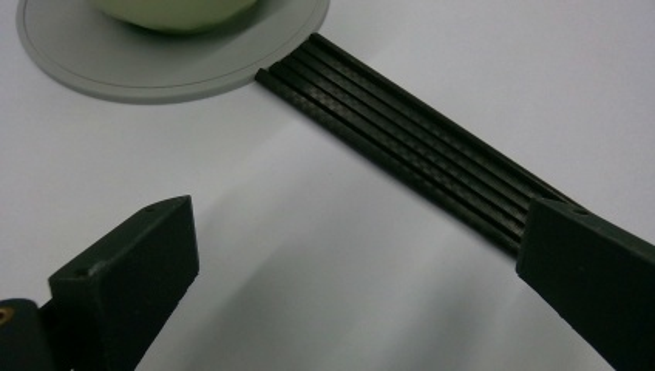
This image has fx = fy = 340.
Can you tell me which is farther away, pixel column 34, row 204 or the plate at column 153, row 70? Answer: The plate at column 153, row 70
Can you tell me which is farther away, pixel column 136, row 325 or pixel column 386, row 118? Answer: Pixel column 386, row 118
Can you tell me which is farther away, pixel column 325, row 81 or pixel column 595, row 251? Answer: Pixel column 325, row 81
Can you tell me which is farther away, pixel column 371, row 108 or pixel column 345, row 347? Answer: Pixel column 371, row 108
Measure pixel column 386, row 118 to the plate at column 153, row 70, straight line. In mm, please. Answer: Around 105 millimetres
